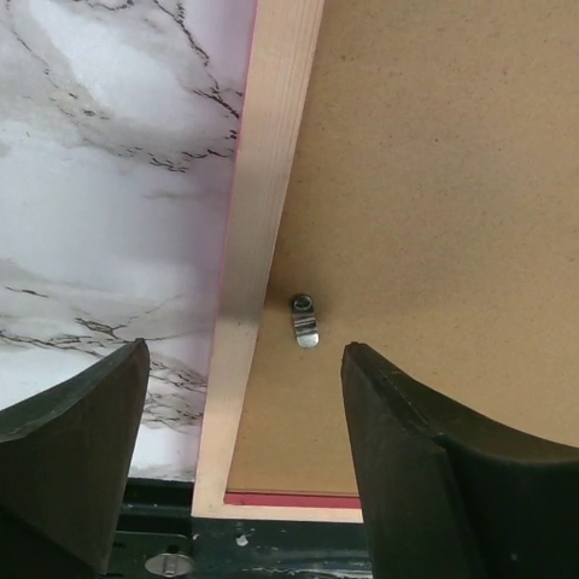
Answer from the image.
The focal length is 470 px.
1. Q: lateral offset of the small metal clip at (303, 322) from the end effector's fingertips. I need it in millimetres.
19 mm right
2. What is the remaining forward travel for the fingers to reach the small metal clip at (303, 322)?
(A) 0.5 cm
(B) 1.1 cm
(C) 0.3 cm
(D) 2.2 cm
(D) 2.2 cm
